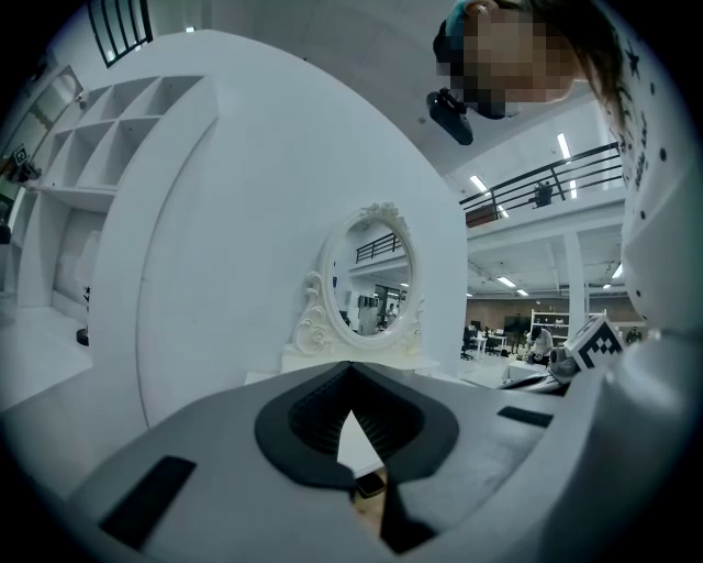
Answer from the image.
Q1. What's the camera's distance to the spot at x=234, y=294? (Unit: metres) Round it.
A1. Roughly 0.54 metres

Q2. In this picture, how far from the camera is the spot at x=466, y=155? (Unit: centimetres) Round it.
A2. Roughly 308 centimetres

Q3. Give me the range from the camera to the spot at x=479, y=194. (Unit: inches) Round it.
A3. Roughly 113 inches

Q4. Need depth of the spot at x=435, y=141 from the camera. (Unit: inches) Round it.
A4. Roughly 130 inches

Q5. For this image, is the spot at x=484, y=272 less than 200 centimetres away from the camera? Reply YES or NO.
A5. NO

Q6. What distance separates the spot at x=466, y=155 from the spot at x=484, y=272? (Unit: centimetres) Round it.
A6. Roughly 316 centimetres

